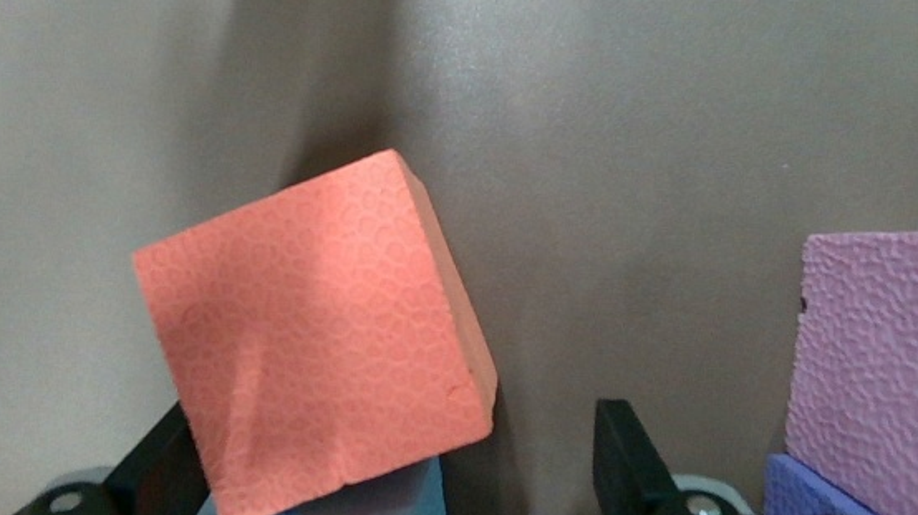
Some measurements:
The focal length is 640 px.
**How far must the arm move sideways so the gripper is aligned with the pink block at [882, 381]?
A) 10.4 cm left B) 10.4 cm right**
B

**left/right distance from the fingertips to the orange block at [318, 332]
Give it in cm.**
1.5 cm left.

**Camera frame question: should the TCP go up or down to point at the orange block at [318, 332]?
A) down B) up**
B

